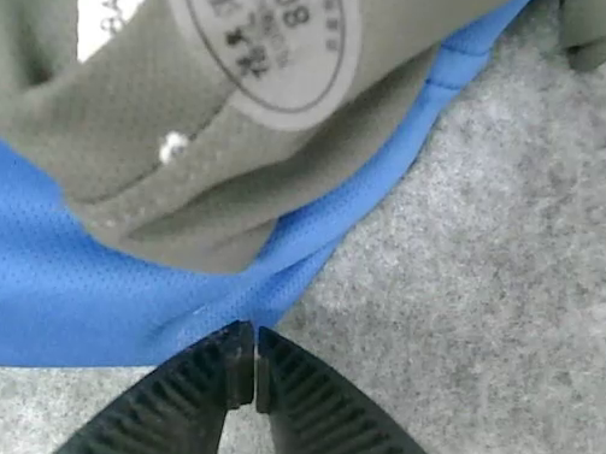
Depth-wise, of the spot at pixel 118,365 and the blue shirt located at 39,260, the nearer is the blue shirt located at 39,260.
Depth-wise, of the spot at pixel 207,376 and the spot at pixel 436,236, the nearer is the spot at pixel 207,376.
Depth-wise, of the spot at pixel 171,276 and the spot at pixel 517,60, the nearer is the spot at pixel 171,276.
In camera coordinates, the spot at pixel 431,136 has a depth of 14.3 centimeters.
